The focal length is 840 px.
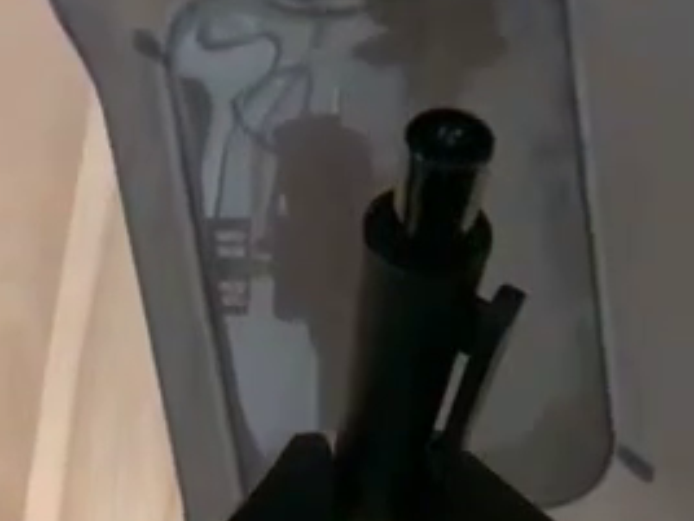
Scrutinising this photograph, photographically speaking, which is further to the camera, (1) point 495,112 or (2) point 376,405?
(1) point 495,112

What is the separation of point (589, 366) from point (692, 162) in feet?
0.23

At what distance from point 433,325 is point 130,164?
15.7cm

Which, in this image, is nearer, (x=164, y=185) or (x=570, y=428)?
(x=164, y=185)

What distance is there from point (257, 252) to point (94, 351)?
2.41 inches

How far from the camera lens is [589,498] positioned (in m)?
0.27

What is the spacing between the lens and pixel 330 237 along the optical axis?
0.26 meters

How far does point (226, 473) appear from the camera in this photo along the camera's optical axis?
259mm

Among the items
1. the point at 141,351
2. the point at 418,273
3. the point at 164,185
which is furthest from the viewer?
the point at 141,351

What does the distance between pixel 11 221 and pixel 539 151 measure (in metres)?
0.16

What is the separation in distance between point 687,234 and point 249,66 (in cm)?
14.3

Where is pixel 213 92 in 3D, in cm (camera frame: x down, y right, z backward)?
(-5.0, -4.1, -25.5)

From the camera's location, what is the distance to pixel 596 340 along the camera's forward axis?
10.50 inches

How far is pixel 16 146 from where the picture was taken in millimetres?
255

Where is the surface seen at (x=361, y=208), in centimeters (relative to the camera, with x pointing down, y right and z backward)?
(-1.5, 0.4, -26.1)

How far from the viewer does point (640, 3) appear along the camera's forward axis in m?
0.26

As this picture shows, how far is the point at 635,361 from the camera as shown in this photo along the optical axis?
268 mm

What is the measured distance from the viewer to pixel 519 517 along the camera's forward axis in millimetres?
77

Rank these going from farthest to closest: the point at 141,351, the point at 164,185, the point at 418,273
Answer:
the point at 141,351
the point at 164,185
the point at 418,273

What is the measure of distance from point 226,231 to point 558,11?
118mm

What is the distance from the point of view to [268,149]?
0.26 m

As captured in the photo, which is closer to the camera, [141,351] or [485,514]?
[485,514]

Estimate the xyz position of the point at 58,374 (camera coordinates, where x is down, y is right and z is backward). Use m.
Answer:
(0.037, -0.093, -0.262)
